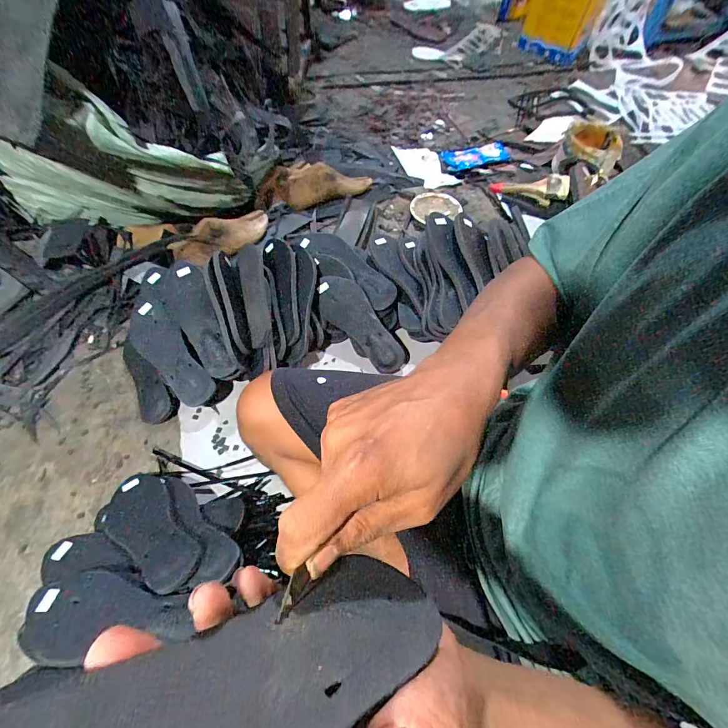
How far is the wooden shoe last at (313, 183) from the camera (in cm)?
96.3
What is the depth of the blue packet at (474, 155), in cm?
111.7
